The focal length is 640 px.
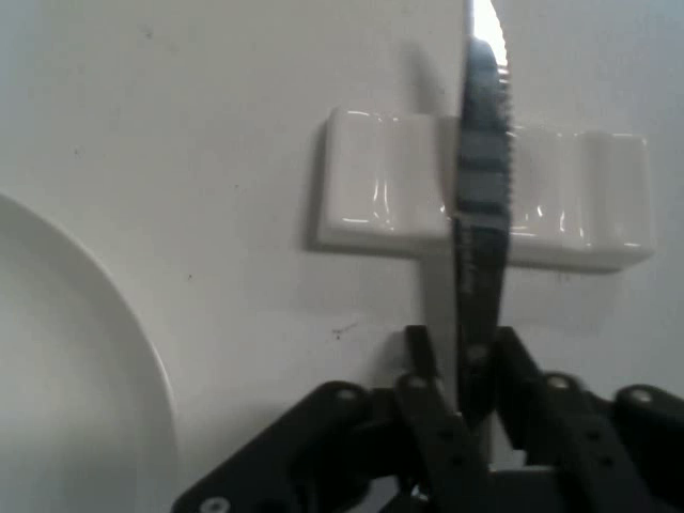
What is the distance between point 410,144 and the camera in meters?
0.194

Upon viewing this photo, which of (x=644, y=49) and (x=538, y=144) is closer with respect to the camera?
(x=538, y=144)

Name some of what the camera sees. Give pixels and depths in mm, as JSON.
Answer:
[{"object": "knife", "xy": [481, 234], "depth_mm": 176}]

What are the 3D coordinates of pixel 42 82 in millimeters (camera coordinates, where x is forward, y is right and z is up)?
(204, -94, 54)

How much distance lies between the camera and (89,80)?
0.206 metres

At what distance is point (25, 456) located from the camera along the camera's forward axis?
0.182m

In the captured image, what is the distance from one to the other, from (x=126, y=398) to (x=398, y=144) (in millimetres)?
106

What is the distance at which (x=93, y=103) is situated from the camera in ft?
0.671

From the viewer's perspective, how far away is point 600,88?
0.216 meters

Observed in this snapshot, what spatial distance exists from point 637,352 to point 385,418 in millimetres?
109

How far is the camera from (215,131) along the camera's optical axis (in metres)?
0.206

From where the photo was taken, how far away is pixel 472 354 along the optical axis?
173 millimetres

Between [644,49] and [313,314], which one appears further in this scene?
[644,49]

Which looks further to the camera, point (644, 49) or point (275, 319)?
point (644, 49)

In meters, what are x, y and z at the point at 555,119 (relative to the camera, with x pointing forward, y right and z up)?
(0.214, 0.070, 0.045)

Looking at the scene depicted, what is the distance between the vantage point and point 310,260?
201 millimetres

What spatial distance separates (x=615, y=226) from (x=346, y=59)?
9.9 centimetres

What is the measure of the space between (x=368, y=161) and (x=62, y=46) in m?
0.105
